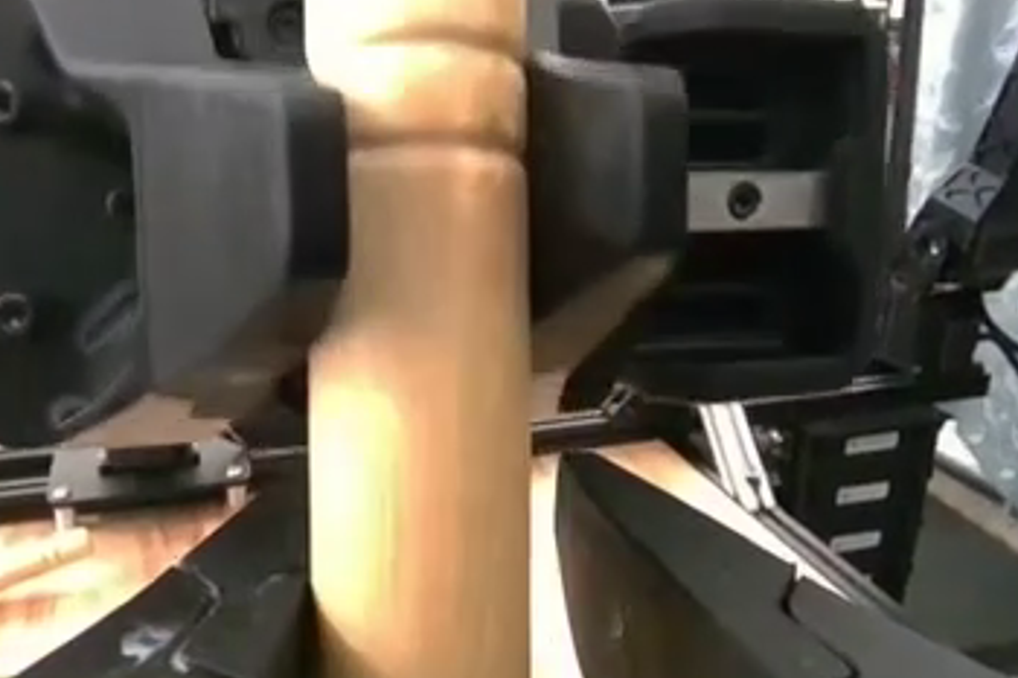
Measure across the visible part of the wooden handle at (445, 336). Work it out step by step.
True size ≈ 1.7 cm
Opposite edges: (323, 337), (524, 336)
Size in pixels = √((524 - 323)² + (337 - 336)²) = 201 px
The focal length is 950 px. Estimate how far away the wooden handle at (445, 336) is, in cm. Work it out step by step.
Distance = focal length × true size / size in pixels = 950 × 1.7 / 201 = 8.0 cm
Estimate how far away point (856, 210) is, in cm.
15.3
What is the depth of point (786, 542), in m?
0.564
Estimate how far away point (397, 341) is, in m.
0.075
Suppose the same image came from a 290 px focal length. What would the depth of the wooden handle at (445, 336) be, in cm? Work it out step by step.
Distance = focal length × true size / size in pixels = 290 × 1.7 / 201 = 2.5 cm
